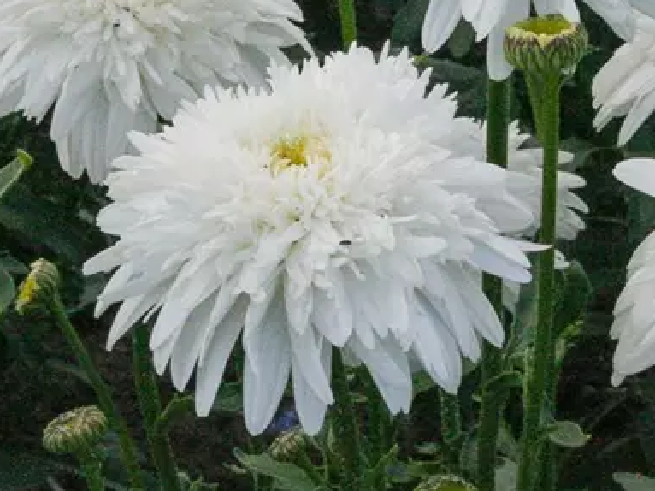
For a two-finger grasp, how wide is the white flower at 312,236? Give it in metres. 0.101 metres
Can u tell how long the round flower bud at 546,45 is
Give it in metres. 0.019 metres
